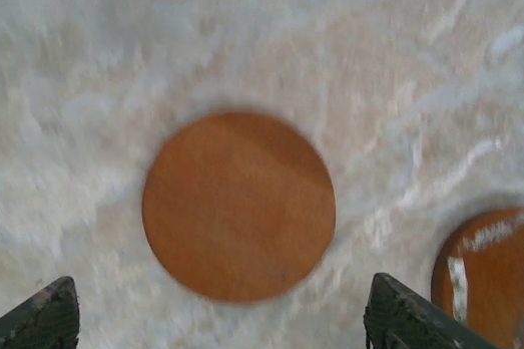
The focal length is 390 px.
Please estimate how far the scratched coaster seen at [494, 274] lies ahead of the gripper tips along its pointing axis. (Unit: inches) 4.1
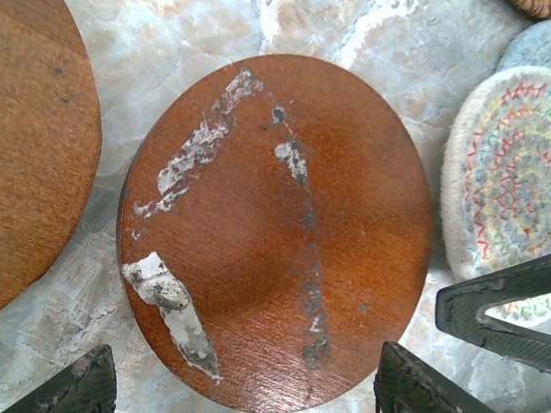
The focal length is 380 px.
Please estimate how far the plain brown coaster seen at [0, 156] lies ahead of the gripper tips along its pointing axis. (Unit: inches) 0.4
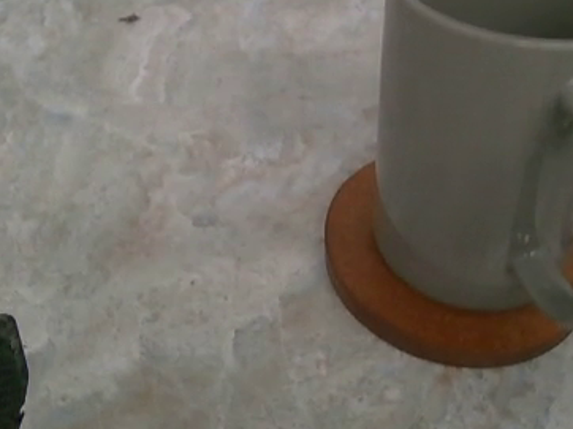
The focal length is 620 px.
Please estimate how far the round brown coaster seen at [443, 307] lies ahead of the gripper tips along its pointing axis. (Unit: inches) 4.0
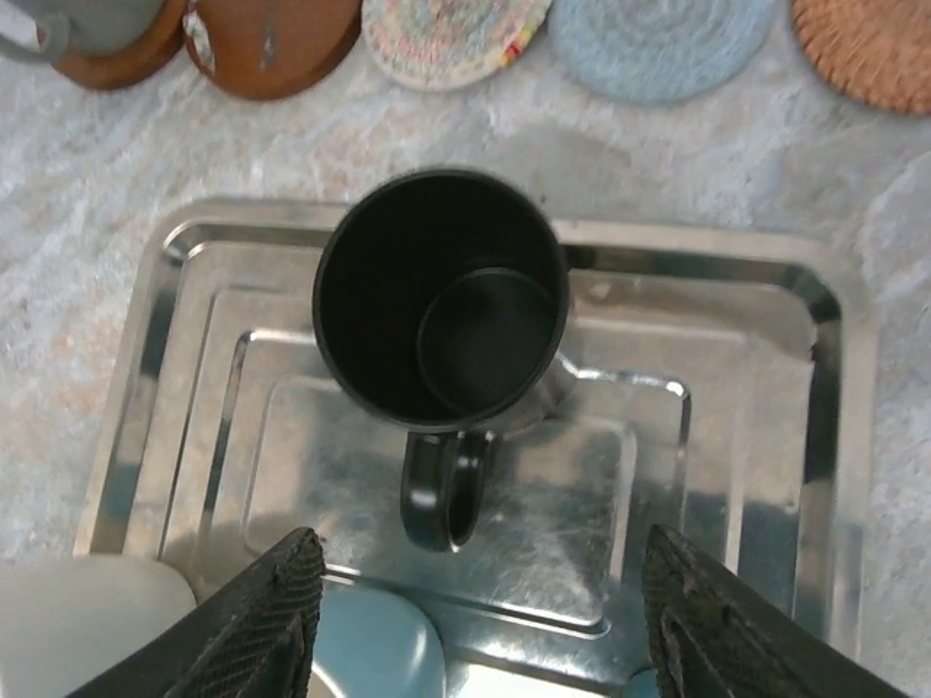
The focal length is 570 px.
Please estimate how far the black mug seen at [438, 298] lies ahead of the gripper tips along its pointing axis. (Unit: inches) 7.1
